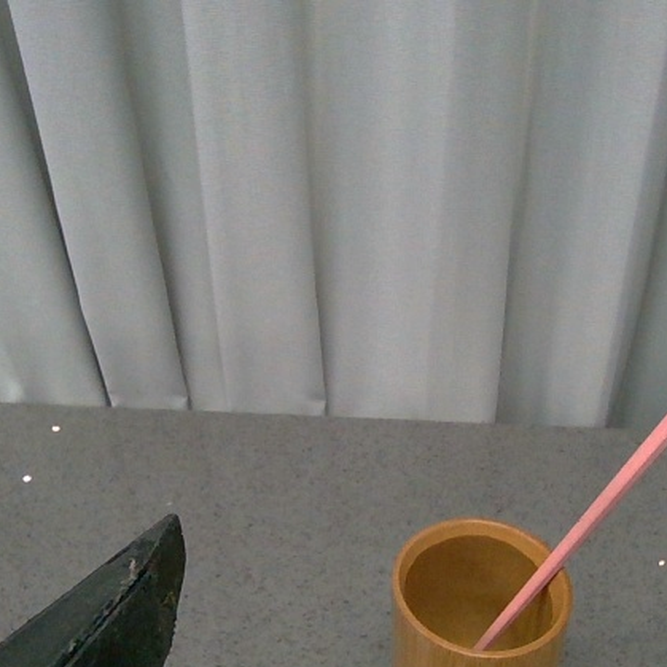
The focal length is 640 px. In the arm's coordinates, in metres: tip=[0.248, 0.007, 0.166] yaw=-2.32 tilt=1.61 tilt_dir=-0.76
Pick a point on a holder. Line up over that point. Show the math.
Holder: at (479, 655)
Spot straight below the gripper: below the picture
Error right in the picture ~ 0.028 m
Error up in the picture ~ 0.103 m
Picture right, in the arm's axes = (cos(yaw), sin(yaw)) = (cos(-2.32), sin(-2.32)) = (-0.681, -0.732)
Picture up, in the arm's axes = (-sin(yaw), cos(yaw)) = (0.732, -0.681)
Move = error right * picture right + error up * picture up = 0.028 * (-0.681, -0.732) + 0.103 * (0.732, -0.681) = (0.056, -0.091) m
New position = tip + move = (0.248, 0.007) + (0.056, -0.091) = (0.304, -0.084) m
Distance to move = sqrt(0.056**2 + (-0.091)**2) = 0.107 m
Lined up before the move (within 0.02 m)? 0.107 >= 0.02, so no
